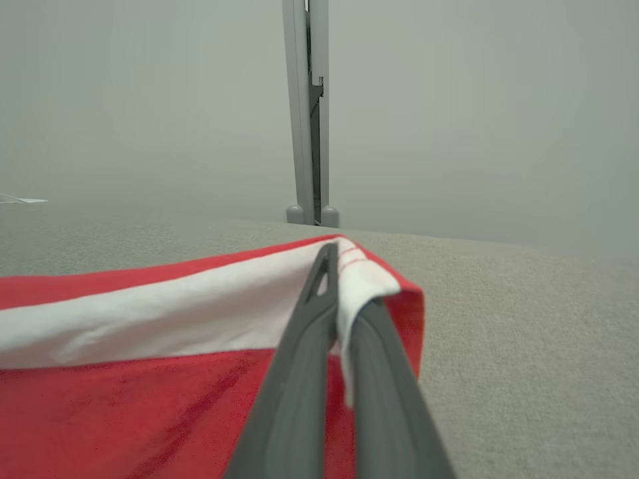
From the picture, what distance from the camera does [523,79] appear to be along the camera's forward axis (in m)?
0.497

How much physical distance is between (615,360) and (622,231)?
0.522m

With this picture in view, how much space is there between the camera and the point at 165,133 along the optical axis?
0.686 metres

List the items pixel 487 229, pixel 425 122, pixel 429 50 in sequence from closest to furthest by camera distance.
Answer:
pixel 429 50, pixel 425 122, pixel 487 229

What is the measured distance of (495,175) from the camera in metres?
0.587

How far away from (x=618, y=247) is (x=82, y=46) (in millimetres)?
1113

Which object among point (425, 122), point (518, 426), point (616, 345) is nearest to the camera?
point (518, 426)

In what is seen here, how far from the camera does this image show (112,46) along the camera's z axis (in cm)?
61.3

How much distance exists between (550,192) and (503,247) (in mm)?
314

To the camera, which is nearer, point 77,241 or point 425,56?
point 77,241

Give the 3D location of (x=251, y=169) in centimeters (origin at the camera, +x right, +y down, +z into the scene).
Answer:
(-14.2, -14.7, 69.3)

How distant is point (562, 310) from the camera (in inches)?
10.60

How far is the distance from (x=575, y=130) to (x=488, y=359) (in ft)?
1.661

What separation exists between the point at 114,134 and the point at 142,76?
0.150 meters

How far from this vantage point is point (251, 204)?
29.00 inches

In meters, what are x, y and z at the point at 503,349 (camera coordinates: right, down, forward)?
(0.139, 0.083, 0.235)

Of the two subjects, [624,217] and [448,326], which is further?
[624,217]

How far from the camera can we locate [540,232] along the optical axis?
2.036ft

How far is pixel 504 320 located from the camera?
0.259 metres

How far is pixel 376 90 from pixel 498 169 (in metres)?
0.269

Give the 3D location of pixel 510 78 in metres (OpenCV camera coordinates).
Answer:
(0.313, -0.265, 0.500)

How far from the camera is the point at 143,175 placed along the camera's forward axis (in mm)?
751

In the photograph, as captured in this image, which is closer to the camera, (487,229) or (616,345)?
(616,345)
